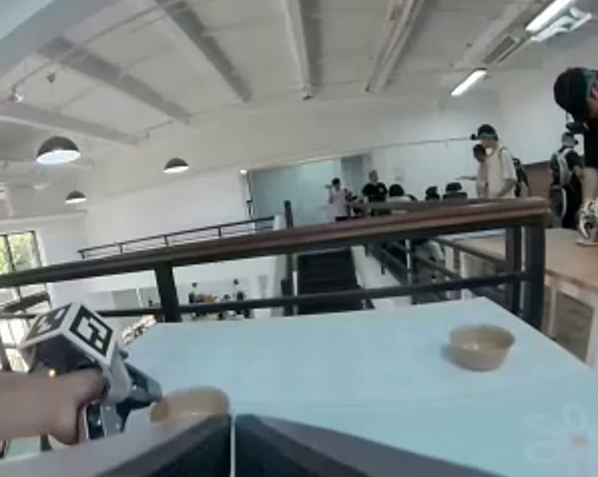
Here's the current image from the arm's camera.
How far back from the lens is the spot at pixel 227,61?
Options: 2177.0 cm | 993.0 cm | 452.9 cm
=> 452.9 cm
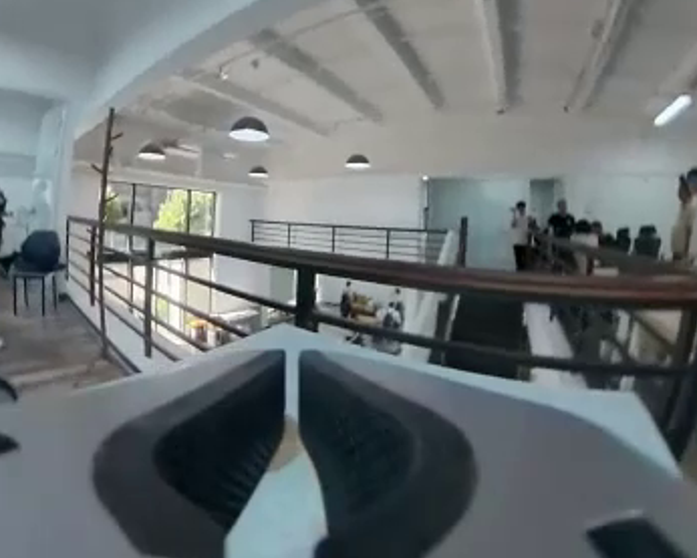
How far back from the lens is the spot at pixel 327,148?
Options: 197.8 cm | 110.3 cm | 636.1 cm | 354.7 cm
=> 636.1 cm
